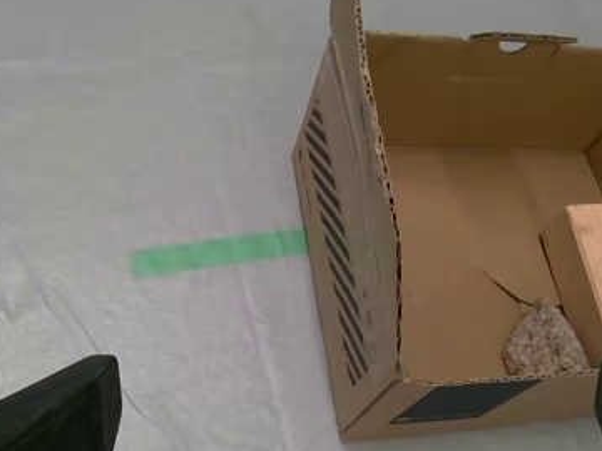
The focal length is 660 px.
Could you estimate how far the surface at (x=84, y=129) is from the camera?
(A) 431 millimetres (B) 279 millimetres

A

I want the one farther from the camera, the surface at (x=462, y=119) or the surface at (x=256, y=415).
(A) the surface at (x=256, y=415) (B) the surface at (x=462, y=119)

B

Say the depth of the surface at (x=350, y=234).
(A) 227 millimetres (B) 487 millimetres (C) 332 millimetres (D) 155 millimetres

C

